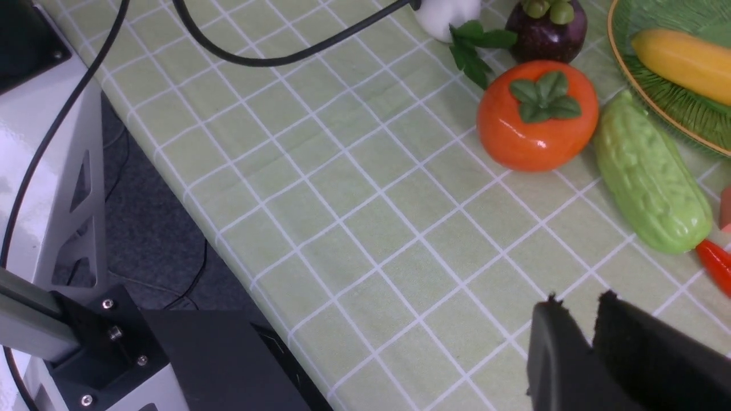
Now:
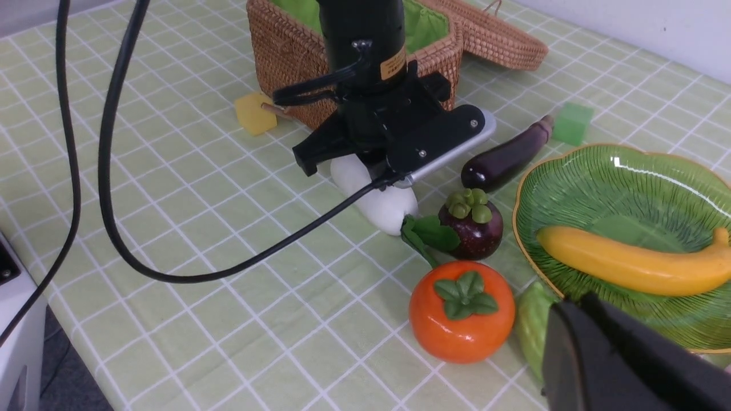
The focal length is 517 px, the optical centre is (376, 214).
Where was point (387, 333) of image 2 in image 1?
[449, 139]
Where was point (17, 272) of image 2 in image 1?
[68, 54]
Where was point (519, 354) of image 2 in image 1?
[593, 167]
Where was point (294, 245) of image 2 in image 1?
[352, 41]
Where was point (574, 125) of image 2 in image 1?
out of view
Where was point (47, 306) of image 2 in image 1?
[101, 91]
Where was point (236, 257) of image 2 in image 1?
[290, 48]
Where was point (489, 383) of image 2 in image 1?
[555, 194]
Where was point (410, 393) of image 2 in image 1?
[470, 198]
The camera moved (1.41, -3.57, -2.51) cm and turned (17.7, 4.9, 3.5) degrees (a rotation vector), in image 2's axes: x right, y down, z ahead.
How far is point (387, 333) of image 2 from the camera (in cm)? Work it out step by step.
In image 1: (449, 139)
Lens distortion: small
With the camera's turn undone = (449, 139) rotated by (-17.7, -4.9, -3.5) degrees = (404, 297)
Shift in y = 297 - 333 = -36 px
Pixels from centre = 297 - 214 = 83 px
Depth = (focal length × move down - pixels from centre × move ahead) / shift = (517 × (-3.57) - 83 × (-2.51)) / (-36) = (-1845.69 - (-208.33)) / (-36) = -1637.36 / (-36) = 45.5 cm
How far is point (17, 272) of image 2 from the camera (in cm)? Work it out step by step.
In image 1: (68, 54)
Lens distortion: small
With the camera's turn undone = (68, 54) rotated by (-17.7, -4.9, -3.5) degrees = (15, 235)
Shift in y = 235 - 272 = -37 px
Pixels from centre = 235 - 214 = 21 px
Depth = (focal length × move down - pixels from centre × move ahead) / shift = (517 × (-3.57) - 21 × (-2.51)) / (-37) = (-1845.69 - (-52.71)) / (-37) = -1792.98 / (-37) = 48.5 cm
